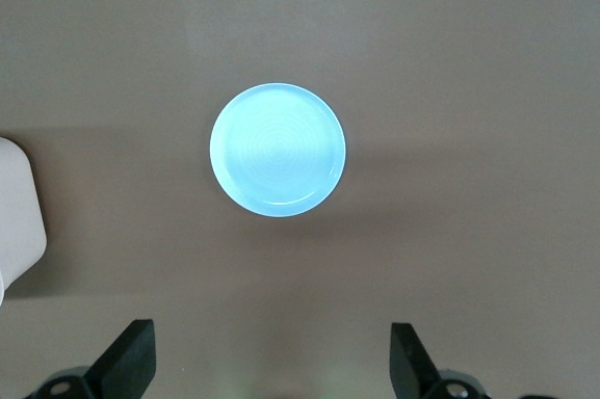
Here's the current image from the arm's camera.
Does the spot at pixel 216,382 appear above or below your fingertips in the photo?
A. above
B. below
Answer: B
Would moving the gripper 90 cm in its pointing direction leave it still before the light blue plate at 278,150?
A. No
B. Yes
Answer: A
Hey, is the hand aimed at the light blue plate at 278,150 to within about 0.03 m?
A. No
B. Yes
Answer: A
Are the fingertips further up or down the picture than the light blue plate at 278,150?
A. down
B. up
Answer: A
